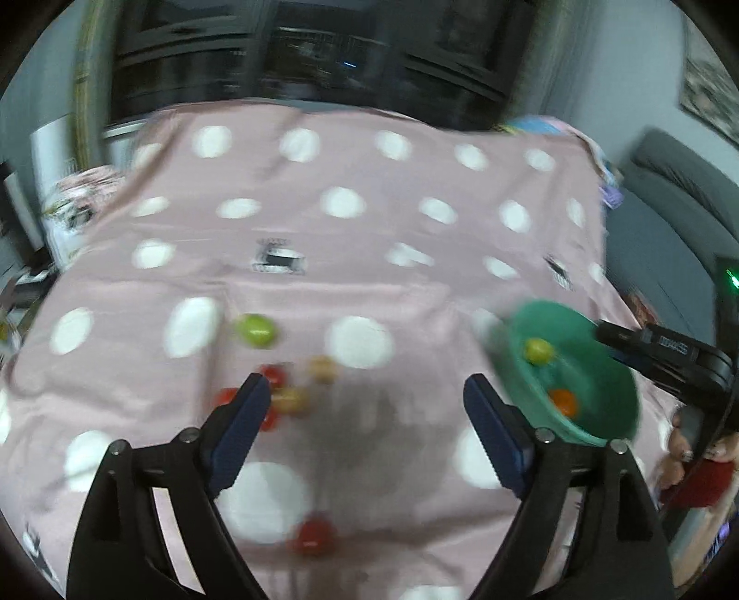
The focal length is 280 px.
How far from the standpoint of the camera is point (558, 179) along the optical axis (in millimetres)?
552

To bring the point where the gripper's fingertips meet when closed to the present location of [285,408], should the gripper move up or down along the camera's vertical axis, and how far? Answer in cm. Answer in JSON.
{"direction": "down", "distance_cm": 5.4}

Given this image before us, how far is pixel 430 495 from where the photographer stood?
7.53 inches

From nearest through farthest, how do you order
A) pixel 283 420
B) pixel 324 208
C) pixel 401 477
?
pixel 401 477 → pixel 283 420 → pixel 324 208

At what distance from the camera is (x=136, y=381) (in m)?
0.199

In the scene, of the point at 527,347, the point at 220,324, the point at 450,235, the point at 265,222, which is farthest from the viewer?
the point at 450,235

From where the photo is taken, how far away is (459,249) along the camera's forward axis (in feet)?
1.654

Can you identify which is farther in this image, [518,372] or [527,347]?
[527,347]

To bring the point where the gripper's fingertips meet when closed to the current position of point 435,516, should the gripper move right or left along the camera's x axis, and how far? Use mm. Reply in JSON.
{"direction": "right", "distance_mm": 53}

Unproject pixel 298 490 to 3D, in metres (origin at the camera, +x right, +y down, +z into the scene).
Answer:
(-0.056, 0.146, 0.179)

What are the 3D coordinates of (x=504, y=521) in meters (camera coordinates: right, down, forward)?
(0.104, 0.171, 0.152)

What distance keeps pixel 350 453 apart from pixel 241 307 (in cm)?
19.1

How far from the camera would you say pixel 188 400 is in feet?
0.602

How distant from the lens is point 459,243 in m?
0.518

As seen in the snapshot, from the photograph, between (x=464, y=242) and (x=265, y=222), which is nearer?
(x=265, y=222)

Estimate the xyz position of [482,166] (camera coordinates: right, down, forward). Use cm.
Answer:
(27.3, -32.8, 59.2)

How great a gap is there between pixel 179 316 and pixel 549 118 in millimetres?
1053

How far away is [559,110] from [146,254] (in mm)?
1571

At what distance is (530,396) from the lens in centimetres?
21.0

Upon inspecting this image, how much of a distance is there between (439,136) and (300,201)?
0.383 meters

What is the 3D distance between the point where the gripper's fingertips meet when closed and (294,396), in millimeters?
120

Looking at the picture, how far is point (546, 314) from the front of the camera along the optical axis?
31.8 centimetres

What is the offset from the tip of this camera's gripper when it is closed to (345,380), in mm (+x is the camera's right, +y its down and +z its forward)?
(-24, 42, 139)

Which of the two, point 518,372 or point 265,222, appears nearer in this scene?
point 518,372

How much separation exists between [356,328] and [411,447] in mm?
149

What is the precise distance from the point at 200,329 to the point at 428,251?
361 millimetres

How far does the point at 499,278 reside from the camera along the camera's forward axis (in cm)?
46.7
